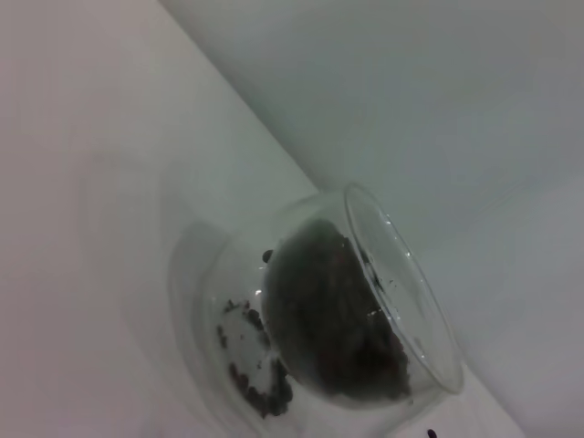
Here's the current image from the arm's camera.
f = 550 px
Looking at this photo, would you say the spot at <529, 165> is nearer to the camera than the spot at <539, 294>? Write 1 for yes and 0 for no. 1
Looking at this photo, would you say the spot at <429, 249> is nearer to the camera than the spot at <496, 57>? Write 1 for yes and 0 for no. 0
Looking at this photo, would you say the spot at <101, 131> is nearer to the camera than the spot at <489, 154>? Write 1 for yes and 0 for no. 1
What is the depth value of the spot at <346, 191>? Approx. 51 centimetres.
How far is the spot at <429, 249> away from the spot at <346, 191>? Approx. 13 centimetres.
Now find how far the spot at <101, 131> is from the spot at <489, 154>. Approx. 37 centimetres.
